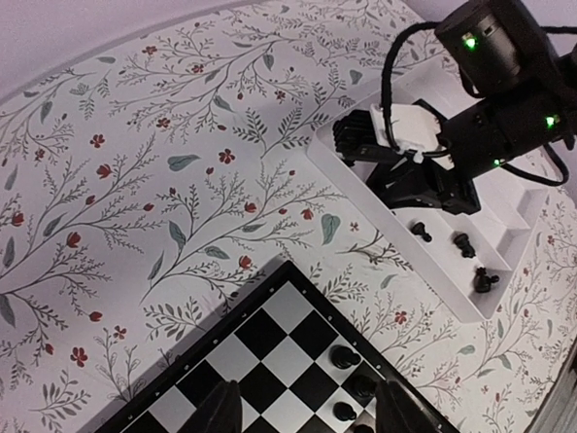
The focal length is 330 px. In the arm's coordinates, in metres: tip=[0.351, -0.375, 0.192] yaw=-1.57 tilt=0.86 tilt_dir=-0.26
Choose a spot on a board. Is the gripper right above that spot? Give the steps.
Board: pixel (273, 344)
Going straight down, the gripper lands at: (250, 369)
Offset right in the picture ≈ 0.018 m
Offset up in the picture ≈ 0.021 m
Picture right, in the arm's axes = (cos(yaw), sin(yaw)) = (cos(-1.57), sin(-1.57)) = (0.001, -1.000)
Picture up, in the arm's axes = (-sin(yaw), cos(yaw)) = (1.000, 0.001)
Move = offset right × picture right + offset up × picture up = 0.018 × (0.001, -1.000) + 0.021 × (1.000, 0.001) = (0.021, -0.018) m
Goal = tip + move = (0.351, -0.375) + (0.021, -0.018) = (0.372, -0.393) m
Distance to move = √(0.021² + (-0.018)²) = 0.028 m
Lined up (within 0.02 m)? 0.028 ≥ 0.02, so no
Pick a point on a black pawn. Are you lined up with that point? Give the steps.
Black pawn: pixel (344, 359)
Going straight down, the gripper lands at: (250, 369)
Offset right in the picture ≈ 0.078 m
Offset up in the picture ≈ 0.009 m
Picture right, in the arm's axes = (cos(yaw), sin(yaw)) = (cos(-1.57), sin(-1.57)) = (0.001, -1.000)
Picture up, in the arm's axes = (-sin(yaw), cos(yaw)) = (1.000, 0.001)
Move = offset right × picture right + offset up × picture up = 0.078 × (0.001, -1.000) + 0.009 × (1.000, 0.001) = (0.009, -0.078) m
Goal = tip + move = (0.351, -0.375) + (0.009, -0.078) = (0.360, -0.453) m
Distance to move = √(0.009² + (-0.078)²) = 0.079 m
Lined up (within 0.02 m)? 0.079 ≥ 0.02, so no
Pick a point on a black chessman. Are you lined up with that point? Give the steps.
Black chessman: pixel (460, 240)
Going straight down, the gripper lands at: (250, 369)
Offset right in the picture ≈ 0.229 m
Offset up in the picture ≈ 0.130 m
Picture right, in the arm's axes = (cos(yaw), sin(yaw)) = (cos(-1.57), sin(-1.57)) = (0.001, -1.000)
Picture up, in the arm's axes = (-sin(yaw), cos(yaw)) = (1.000, 0.001)
Move = offset right × picture right + offset up × picture up = 0.229 × (0.001, -1.000) + 0.130 × (1.000, 0.001) = (0.130, -0.229) m
Goal = tip + move = (0.351, -0.375) + (0.130, -0.229) = (0.481, -0.604) m
Distance to move = √(0.130² + (-0.229)²) = 0.263 m
Lined up (within 0.02 m)? 0.263 ≥ 0.02, so no
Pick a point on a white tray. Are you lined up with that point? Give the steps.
White tray: pixel (499, 231)
Going straight down, the gripper lands at: (250, 369)
Offset right in the picture ≈ 0.309 m
Offset up in the picture ≈ 0.151 m
Picture right, in the arm's axes = (cos(yaw), sin(yaw)) = (cos(-1.57), sin(-1.57)) = (0.001, -1.000)
Picture up, in the arm's axes = (-sin(yaw), cos(yaw)) = (1.000, 0.001)
Move = offset right × picture right + offset up × picture up = 0.309 × (0.001, -1.000) + 0.151 × (1.000, 0.001) = (0.151, -0.309) m
Goal = tip + move = (0.351, -0.375) + (0.151, -0.309) = (0.502, -0.684) m
Distance to move = √(0.151² + (-0.309)²) = 0.344 m
Lined up (within 0.02 m)? 0.344 ≥ 0.02, so no
